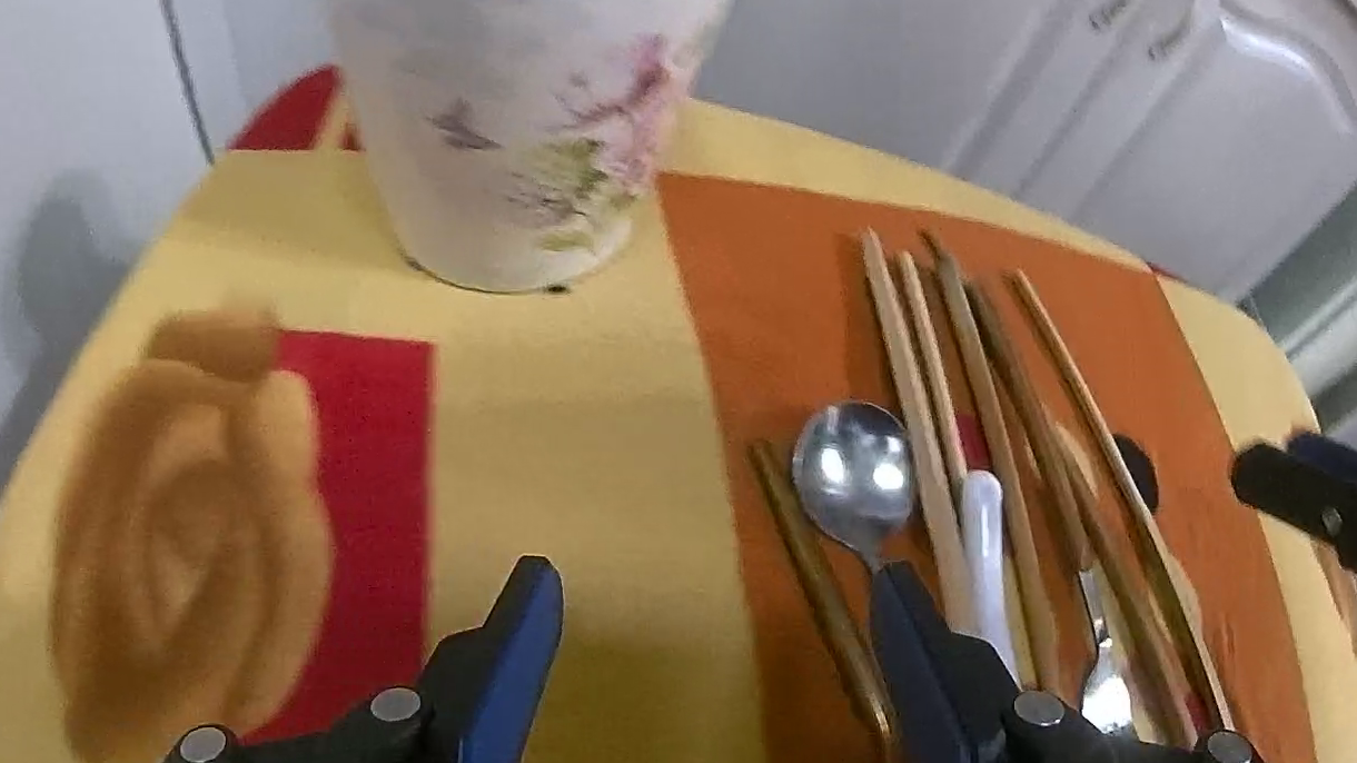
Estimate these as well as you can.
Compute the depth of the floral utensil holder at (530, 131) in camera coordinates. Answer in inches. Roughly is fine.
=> Around 6 in
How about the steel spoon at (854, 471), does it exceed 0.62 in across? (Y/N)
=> Y
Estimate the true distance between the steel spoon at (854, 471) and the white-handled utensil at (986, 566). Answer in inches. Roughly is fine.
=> Around 2 in
